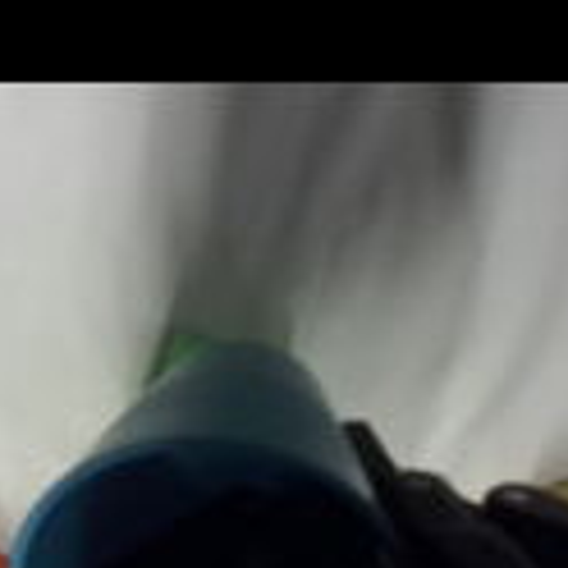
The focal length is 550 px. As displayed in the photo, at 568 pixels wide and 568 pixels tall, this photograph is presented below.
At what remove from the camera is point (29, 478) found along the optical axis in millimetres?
258

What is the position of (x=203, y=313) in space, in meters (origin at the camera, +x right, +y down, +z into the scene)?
(-0.037, 0.014, 0.253)

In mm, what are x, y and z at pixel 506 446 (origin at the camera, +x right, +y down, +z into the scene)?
(111, 82, 275)

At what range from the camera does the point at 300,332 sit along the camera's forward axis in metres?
0.26

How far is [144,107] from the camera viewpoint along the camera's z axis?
238 mm

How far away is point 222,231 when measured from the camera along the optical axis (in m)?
0.25

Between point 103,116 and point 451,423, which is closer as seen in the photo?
point 103,116

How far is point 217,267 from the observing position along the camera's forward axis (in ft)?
0.82

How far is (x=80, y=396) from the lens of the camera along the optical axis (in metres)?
0.25

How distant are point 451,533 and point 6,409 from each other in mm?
228

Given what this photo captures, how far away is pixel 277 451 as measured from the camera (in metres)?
0.10

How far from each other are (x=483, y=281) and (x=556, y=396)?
71 mm

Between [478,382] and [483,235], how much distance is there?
6.9 centimetres

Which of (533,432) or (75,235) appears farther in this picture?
(533,432)

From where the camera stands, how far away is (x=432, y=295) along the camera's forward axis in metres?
0.26

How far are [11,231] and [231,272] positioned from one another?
0.10 metres

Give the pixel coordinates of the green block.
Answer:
(185, 350)

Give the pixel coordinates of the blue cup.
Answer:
(194, 474)
